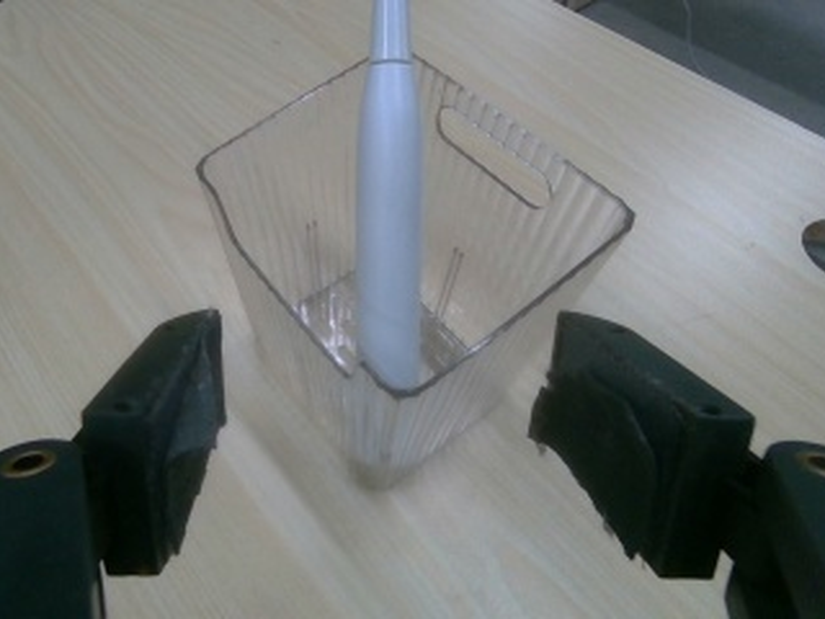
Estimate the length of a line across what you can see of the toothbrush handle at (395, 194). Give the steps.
Physical span ≈ 2.2 cm
Edge pixels: (357, 194), (421, 194)
Span in pixels = 421 - 357 = 64 px
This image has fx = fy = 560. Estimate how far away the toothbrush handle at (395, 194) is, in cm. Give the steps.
Depth = focal length · physical span / span in pixels = 560 · 2.2 / 64 = 19.2 cm
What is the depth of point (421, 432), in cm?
17.7
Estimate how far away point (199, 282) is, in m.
0.288
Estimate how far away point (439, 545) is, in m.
0.220
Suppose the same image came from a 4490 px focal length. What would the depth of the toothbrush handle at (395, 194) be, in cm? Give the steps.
Depth = focal length · physical span / span in pixels = 4490 · 2.2 / 64 = 154.3 cm
